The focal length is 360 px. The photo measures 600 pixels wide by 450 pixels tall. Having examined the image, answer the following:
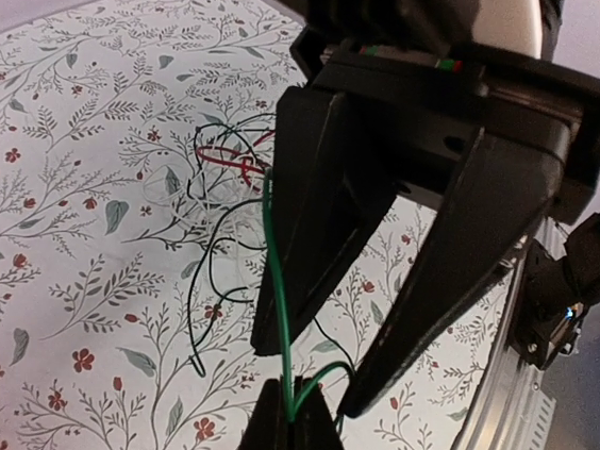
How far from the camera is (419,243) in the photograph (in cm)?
38.2

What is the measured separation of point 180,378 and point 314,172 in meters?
0.202

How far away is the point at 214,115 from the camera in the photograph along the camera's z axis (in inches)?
14.56

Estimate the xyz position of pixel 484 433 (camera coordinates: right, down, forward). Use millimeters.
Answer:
(180, 205, 284)

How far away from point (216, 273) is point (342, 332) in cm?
11.4

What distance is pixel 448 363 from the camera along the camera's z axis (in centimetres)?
31.4

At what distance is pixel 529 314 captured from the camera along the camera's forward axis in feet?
1.226

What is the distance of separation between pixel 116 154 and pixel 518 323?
1.537 ft

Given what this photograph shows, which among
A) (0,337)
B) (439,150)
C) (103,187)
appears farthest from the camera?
(103,187)

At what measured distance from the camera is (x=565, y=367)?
0.367 m

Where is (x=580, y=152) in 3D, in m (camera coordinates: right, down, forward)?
(0.072, -0.017, 0.072)

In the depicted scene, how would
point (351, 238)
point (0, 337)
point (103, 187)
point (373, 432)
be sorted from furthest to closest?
point (103, 187) > point (373, 432) > point (0, 337) > point (351, 238)

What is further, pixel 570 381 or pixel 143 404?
pixel 570 381

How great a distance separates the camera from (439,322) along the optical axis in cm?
7.5

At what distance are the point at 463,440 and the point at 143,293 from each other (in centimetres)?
30.8

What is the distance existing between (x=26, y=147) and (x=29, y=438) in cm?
25.0

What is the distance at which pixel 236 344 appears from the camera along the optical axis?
0.845ft

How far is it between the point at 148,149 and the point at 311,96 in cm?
26.7

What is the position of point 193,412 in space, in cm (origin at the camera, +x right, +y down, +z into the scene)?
(-7.2, 13.0, 22.0)

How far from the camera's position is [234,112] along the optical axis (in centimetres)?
38.4

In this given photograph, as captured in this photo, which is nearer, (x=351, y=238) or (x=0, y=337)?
(x=351, y=238)

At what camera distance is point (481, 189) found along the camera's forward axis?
0.071 m

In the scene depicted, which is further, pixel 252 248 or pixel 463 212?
pixel 252 248
